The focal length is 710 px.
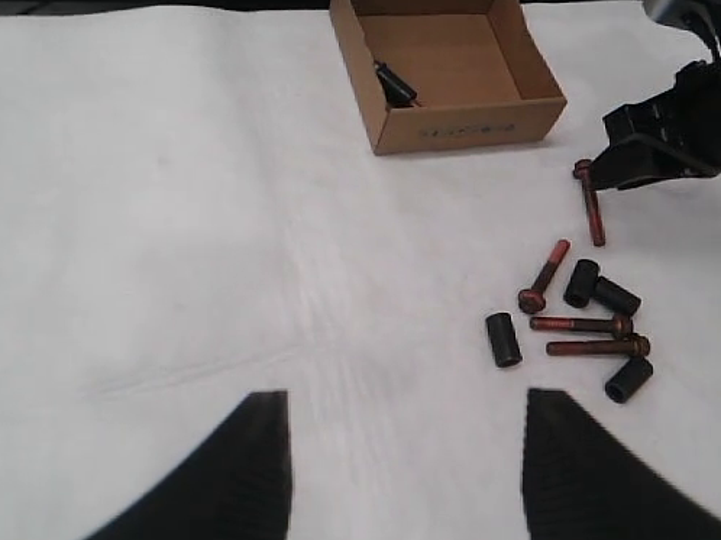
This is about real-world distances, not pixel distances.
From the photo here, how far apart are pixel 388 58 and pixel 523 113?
4.97 inches

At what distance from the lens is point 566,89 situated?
60.9cm

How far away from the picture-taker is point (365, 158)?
534 millimetres

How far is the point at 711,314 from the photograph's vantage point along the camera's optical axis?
52.9 centimetres

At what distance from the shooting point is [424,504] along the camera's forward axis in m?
0.427

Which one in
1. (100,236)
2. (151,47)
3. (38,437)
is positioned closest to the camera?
(38,437)

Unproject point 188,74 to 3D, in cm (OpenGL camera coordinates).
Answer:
(-12.7, 14.6, -53.8)

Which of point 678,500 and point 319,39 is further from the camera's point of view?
point 319,39

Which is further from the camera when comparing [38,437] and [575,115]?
[575,115]

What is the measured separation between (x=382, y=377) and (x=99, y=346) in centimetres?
17.2

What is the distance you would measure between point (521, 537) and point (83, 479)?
251 millimetres

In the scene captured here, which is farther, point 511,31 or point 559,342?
point 511,31

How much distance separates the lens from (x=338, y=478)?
1.394ft

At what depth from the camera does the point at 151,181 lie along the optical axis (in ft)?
1.614

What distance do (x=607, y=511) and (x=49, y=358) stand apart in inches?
15.95

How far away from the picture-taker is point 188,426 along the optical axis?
0.424 m

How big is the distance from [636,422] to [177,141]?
37.0 cm

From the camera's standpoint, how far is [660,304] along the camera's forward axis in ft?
1.719

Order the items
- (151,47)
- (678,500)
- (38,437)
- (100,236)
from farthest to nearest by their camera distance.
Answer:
(151,47) → (100,236) → (38,437) → (678,500)

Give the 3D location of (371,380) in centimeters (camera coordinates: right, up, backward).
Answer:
(0.7, -7.0, -45.6)

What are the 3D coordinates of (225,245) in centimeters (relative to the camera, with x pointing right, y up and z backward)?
(-9.0, 1.6, -48.0)

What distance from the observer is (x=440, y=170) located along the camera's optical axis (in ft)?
1.782

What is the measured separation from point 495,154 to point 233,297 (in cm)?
23.8
